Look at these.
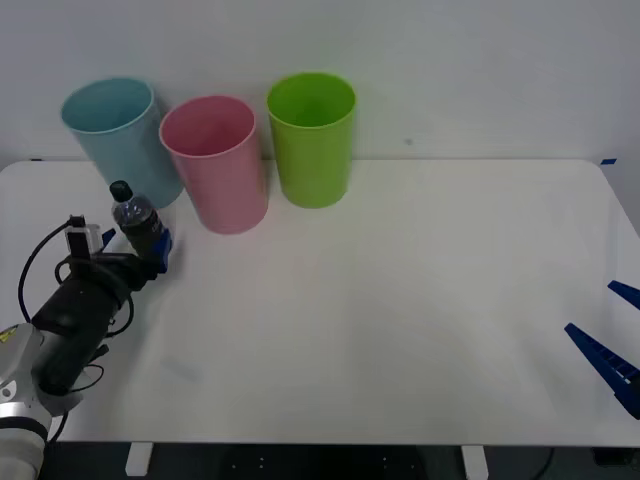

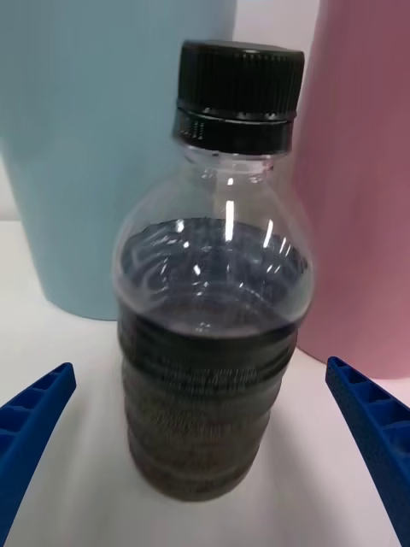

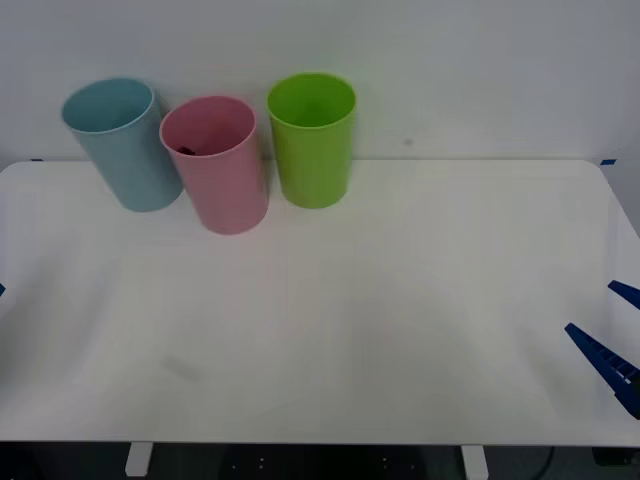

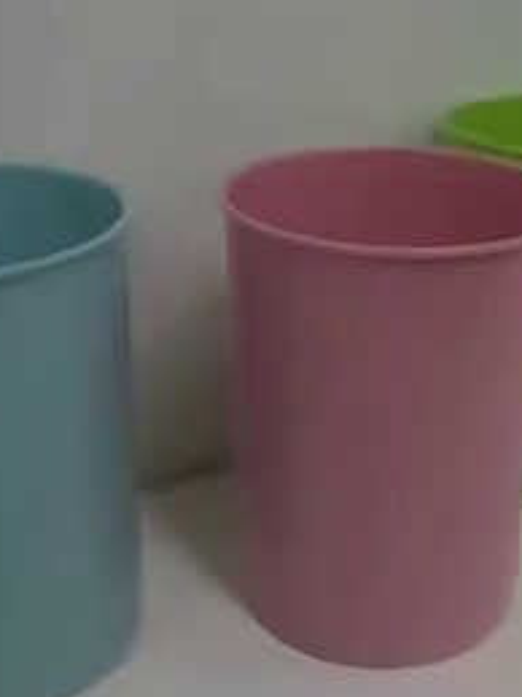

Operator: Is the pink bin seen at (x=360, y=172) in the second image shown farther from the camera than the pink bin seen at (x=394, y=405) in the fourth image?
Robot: no
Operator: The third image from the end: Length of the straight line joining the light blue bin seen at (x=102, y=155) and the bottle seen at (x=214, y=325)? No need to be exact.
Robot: roughly 130 mm
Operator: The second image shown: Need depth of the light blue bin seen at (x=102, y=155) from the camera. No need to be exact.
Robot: roughly 178 mm
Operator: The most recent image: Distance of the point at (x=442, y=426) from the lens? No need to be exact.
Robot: roughly 460 mm
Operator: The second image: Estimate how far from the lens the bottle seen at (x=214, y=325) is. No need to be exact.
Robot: roughly 90 mm
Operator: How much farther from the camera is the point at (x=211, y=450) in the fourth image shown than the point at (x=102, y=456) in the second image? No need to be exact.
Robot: 509 mm
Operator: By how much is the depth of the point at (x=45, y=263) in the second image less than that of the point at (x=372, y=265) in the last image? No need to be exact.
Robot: 180 mm
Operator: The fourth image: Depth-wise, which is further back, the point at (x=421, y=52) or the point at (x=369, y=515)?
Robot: the point at (x=421, y=52)
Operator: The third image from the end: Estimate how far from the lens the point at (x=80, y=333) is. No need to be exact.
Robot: roughly 249 mm
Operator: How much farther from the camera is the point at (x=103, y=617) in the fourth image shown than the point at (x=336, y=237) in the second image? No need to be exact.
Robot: 318 mm
